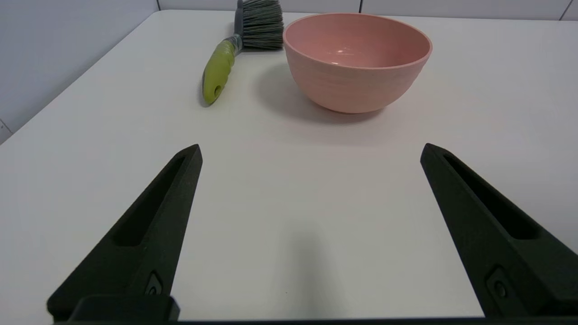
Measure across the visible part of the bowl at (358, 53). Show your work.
Real span: about 12.5 cm
Edge pixels: (288, 63), (425, 63)
Span in the image = 425 - 288 = 137 px
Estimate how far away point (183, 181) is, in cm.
9.8
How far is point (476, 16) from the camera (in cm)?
57.7
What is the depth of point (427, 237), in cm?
20.9
